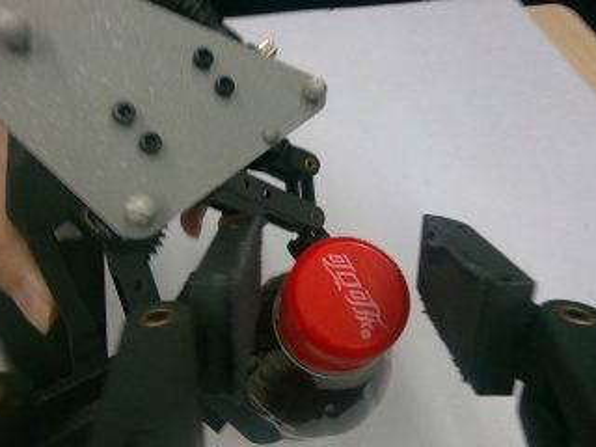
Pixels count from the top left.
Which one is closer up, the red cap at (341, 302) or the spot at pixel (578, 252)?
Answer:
The red cap at (341, 302) and the spot at pixel (578, 252) differ in depth, and the closer of them is the red cap at (341, 302).
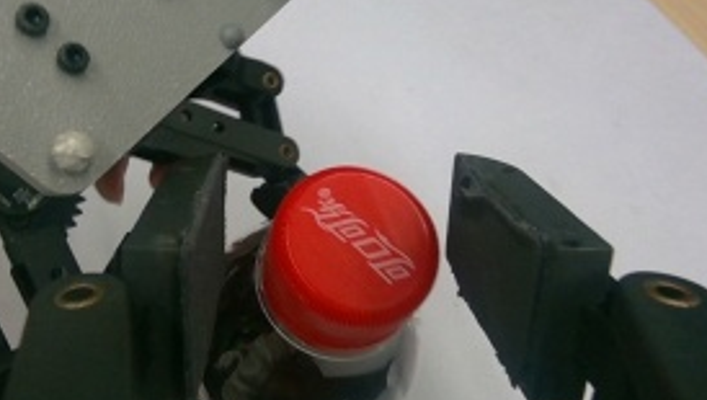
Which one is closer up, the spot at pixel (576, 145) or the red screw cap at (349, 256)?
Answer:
The spot at pixel (576, 145) and the red screw cap at (349, 256) differ in depth, and the closer of them is the red screw cap at (349, 256).
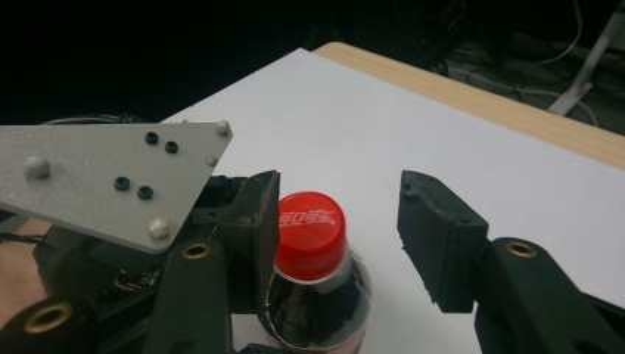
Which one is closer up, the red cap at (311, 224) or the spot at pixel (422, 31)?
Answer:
The red cap at (311, 224) and the spot at pixel (422, 31) differ in depth, and the closer of them is the red cap at (311, 224).
